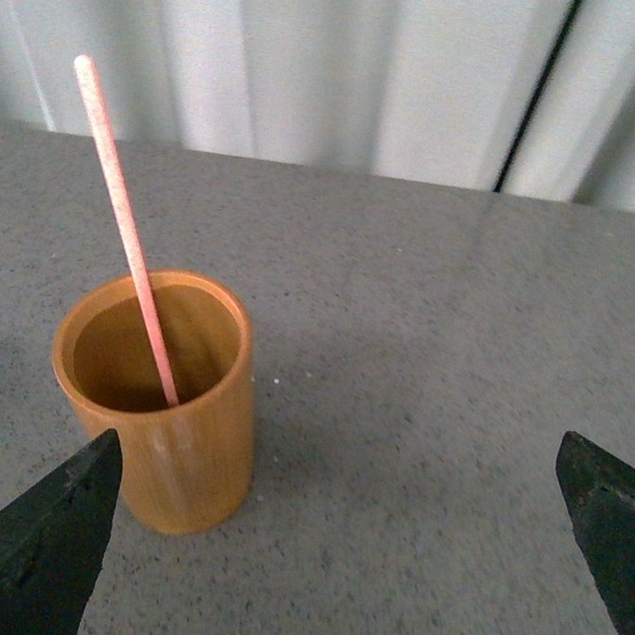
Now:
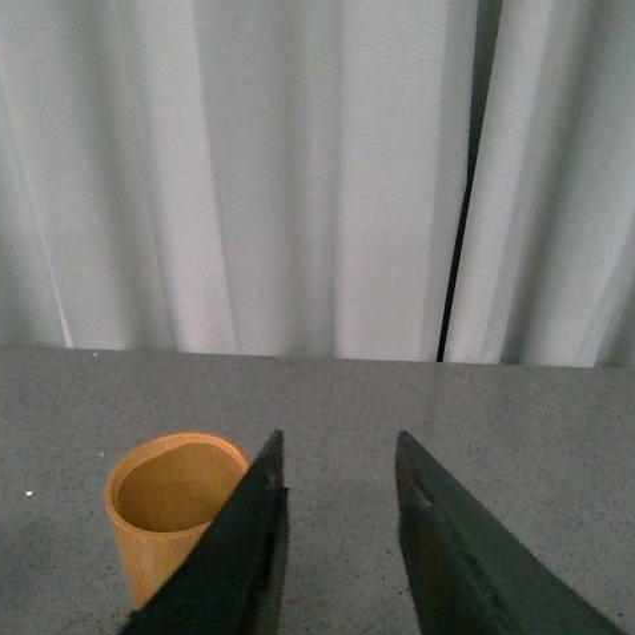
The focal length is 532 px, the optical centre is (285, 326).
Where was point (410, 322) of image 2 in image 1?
[474, 138]
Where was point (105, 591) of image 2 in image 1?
[82, 430]
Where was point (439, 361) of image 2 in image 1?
[497, 192]
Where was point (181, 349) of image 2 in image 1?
[186, 145]
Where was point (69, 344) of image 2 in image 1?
[51, 126]
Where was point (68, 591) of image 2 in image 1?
[40, 425]
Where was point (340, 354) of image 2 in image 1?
[378, 170]
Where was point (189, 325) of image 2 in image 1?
[196, 115]
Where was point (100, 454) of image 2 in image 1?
[82, 268]
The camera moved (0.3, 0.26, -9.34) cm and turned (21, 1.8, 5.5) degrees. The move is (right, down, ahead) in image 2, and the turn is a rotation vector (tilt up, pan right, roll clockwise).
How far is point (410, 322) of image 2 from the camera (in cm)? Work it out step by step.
Same point in image 1: (474, 138)
Lens distortion: small
Without the rotation = (474, 138) rotated by (-21, -1.8, -5.5) degrees = (436, 326)
Parallax in x = 436 - 410 = 26 px
Pixels from centre = 436 - 285 = 151 px
Depth = (focal length × move right - pixels from centre × move ahead) / parallax = (532 × 0.3 - 151 × (-9.34)) / 26 = (159.6 - (-1410.34)) / 26 = 1569.94 / 26 = 60.4 cm
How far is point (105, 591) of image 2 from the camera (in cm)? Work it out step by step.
Same point in image 1: (82, 430)
Lens distortion: small
Without the rotation = (82, 430) rotated by (-21, -1.8, -5.5) degrees = (50, 688)
Parallax in y = 688 - 591 = 97 px
Pixels from centre = 688 - 326 = 362 px
Depth = (focal length × move down - pixels from centre × move ahead) / parallax = (532 × 0.26 - 362 × (-9.34)) / 97 = (138.32 - (-3381.08)) / 97 = 3519.4 / 97 = 36.3 cm
